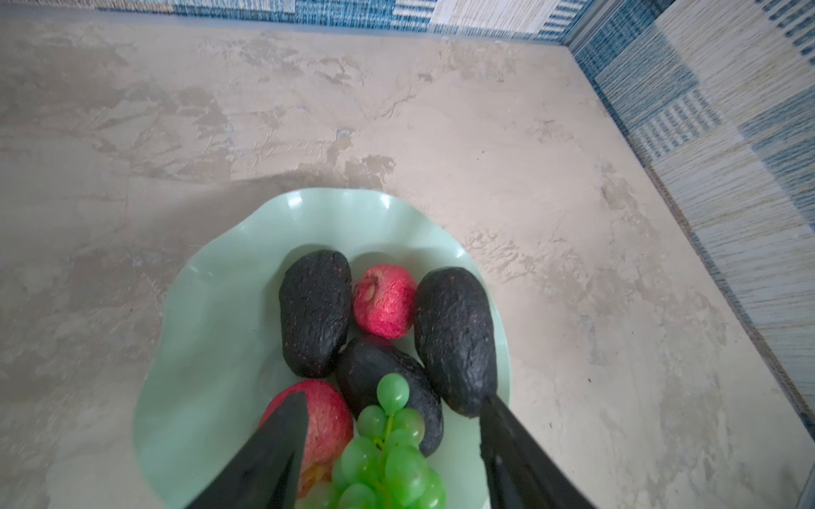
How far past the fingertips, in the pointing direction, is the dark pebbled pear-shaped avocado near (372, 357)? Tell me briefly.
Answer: That'd be 76 millimeters.
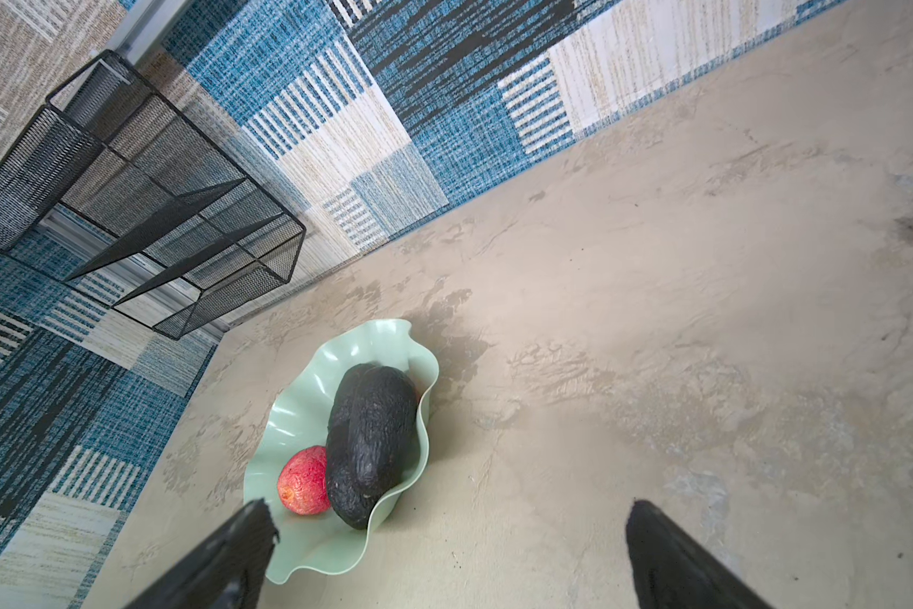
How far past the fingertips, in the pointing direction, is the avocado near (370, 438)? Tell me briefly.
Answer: That'd be 152 millimeters.
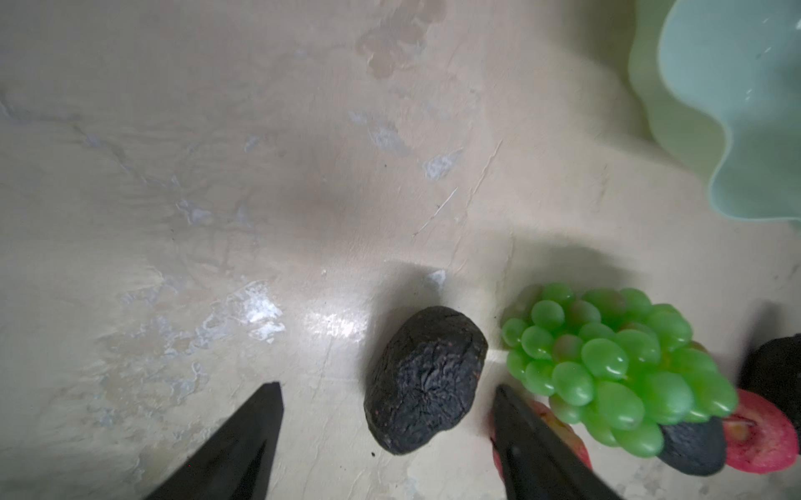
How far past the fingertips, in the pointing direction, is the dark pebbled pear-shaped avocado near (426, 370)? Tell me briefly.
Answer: That'd be 40 millimeters.
